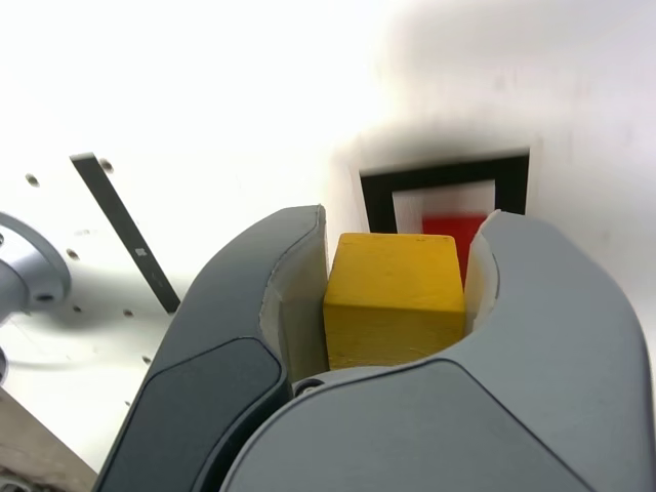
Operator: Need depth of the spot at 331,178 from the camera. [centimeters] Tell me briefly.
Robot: Maybe 25.1 centimeters.
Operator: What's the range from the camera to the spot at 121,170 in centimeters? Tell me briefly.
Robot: The camera is 26.8 centimeters from the spot at 121,170.
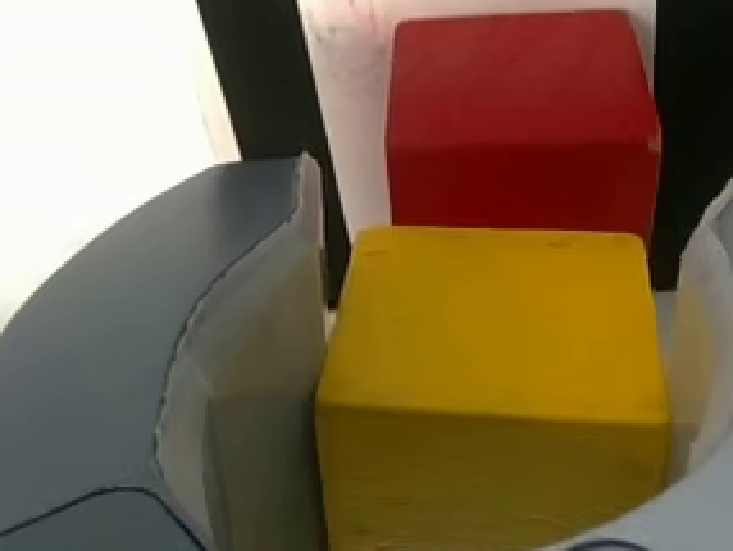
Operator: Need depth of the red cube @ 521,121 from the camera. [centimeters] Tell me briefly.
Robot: Maybe 15.1 centimeters.
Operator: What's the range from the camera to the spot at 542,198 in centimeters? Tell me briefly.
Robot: The camera is 15.2 centimeters from the spot at 542,198.
